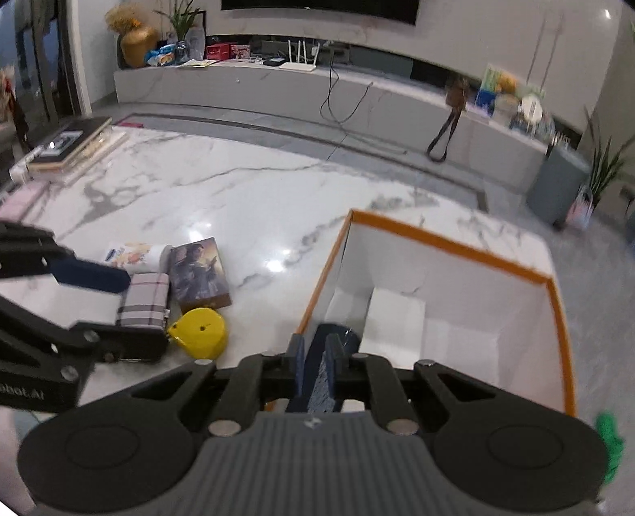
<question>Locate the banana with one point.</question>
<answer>No banana in view, so I can't say.</answer>
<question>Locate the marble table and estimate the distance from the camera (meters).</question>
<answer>(246, 199), 0.449 meters</answer>
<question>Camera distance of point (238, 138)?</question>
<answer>About 1.486 meters from the camera.</answer>
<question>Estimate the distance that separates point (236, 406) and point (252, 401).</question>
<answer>Approximately 0.005 meters.</answer>
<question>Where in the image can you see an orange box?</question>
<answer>(449, 243)</answer>
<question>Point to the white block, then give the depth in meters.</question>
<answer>(394, 320), 0.287 meters</answer>
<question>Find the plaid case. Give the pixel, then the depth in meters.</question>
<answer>(145, 304), 0.281 meters</answer>
